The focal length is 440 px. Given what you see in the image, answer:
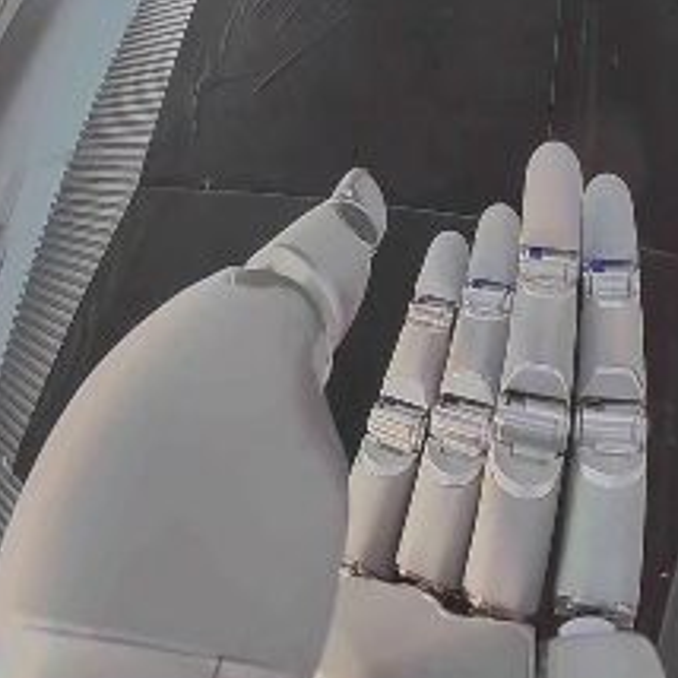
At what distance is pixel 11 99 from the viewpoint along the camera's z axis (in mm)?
1519

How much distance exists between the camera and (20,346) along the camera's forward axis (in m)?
1.428

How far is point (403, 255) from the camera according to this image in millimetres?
762

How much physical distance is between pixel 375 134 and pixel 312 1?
427mm

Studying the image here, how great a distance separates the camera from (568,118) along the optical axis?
683mm

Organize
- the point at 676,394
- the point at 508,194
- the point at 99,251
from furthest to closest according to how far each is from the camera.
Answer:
1. the point at 99,251
2. the point at 508,194
3. the point at 676,394

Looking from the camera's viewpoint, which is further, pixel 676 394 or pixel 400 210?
pixel 400 210

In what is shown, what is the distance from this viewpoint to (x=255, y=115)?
3.241ft

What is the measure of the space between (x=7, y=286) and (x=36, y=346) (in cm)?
39.6

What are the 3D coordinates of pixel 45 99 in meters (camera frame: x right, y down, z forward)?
(-1.353, -0.898, 1.583)

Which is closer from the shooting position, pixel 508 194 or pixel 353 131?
pixel 508 194

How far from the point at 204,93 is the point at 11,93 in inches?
50.42

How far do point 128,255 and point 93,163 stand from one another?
583mm

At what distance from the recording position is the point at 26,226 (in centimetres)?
155.9

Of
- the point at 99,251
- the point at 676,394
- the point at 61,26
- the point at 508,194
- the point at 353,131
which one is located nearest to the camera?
the point at 676,394

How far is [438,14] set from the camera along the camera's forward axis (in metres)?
0.827

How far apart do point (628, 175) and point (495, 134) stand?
0.812ft

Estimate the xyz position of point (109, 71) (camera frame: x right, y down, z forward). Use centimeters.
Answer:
(-98.1, -93.2, 154.4)

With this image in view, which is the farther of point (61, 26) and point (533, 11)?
point (61, 26)

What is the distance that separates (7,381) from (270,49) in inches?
57.56

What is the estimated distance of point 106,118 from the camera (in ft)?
4.774

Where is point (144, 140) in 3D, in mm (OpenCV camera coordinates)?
(-655, -540, 1295)

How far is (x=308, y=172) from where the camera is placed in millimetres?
885
